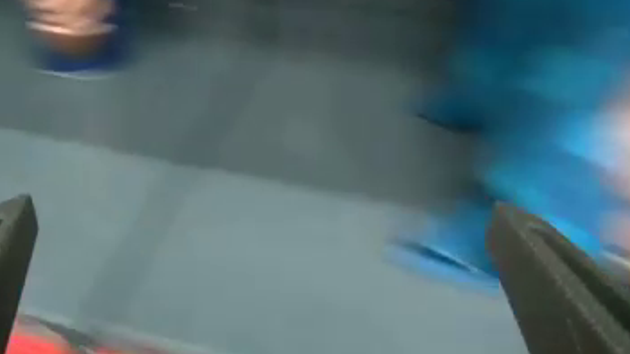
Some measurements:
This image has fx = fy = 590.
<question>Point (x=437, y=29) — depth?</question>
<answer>approx. 47.0 cm</answer>
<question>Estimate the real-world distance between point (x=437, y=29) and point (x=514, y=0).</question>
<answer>approx. 15.9 cm</answer>
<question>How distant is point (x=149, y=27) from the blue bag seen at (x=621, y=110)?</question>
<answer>approx. 35.3 cm</answer>
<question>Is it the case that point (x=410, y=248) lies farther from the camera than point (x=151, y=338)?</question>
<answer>yes</answer>
